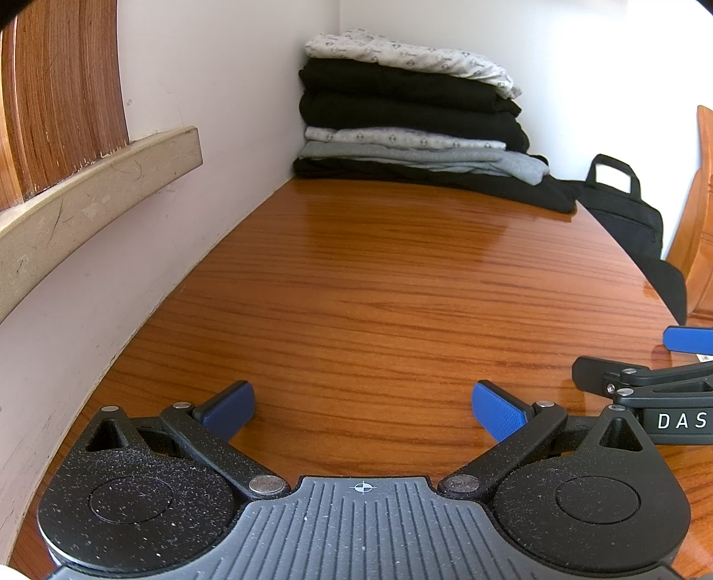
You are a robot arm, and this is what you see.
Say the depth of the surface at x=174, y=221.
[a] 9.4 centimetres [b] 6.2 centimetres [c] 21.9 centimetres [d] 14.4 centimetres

c

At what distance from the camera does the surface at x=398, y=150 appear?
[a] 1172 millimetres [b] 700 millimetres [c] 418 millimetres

c

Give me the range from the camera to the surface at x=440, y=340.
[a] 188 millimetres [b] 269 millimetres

a

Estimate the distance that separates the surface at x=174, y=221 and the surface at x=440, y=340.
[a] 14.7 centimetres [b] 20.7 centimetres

b

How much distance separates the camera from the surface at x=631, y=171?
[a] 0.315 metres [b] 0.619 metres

b

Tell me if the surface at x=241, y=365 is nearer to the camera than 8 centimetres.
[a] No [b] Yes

a

